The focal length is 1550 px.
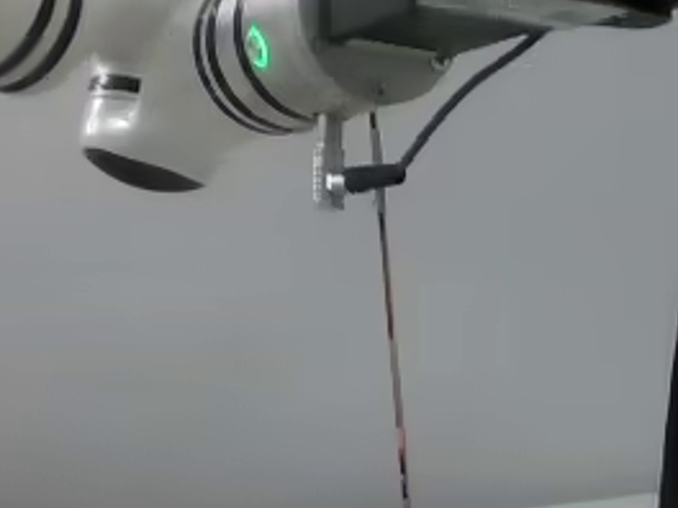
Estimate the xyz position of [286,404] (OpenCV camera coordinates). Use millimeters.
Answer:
(-28, 81, 835)

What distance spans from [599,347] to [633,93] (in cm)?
13.9

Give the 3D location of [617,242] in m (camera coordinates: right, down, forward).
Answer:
(0.151, -0.007, 0.836)

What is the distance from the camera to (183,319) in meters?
0.83

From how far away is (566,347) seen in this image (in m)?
0.84

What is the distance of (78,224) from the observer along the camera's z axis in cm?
81.7

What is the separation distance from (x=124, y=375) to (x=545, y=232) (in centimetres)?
23.6

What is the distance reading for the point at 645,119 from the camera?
0.83 meters

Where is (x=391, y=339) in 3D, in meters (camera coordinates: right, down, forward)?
(0.028, 0.046, 0.834)

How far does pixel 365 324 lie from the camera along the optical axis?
833 mm

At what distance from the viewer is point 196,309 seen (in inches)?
32.53

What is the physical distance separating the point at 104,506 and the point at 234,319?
0.398 feet

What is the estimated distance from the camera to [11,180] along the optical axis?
0.81 metres

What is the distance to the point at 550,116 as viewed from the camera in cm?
82.7

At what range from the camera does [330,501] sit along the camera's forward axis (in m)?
0.84

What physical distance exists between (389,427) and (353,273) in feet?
0.28

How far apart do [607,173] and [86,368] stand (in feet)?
0.97

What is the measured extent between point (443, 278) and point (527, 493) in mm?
130
